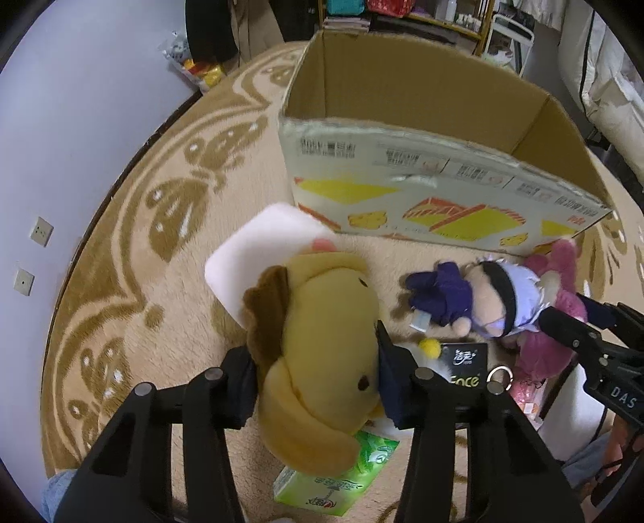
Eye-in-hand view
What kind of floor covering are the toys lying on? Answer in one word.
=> Rug
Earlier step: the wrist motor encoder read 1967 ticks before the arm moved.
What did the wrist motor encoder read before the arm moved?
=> 1967 ticks
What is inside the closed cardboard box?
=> The cardboard box is actually open, not closed.
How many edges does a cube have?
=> 12 edges
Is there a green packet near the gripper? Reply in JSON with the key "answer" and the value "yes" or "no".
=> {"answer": "yes"}
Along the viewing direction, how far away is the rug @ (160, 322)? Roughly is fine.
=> About 7 inches
